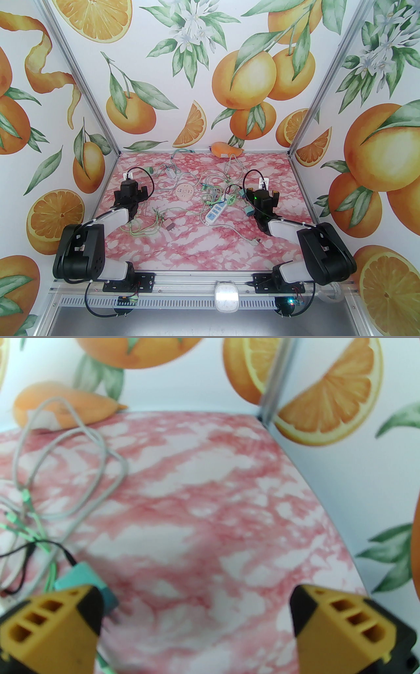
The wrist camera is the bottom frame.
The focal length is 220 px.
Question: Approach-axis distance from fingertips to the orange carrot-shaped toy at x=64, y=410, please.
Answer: The orange carrot-shaped toy at x=64, y=410 is 24.4 cm ahead.

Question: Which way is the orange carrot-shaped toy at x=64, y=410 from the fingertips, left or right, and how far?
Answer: My estimate is 20.7 cm left.

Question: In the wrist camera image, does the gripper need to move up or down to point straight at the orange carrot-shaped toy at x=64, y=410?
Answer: Move up in the image.

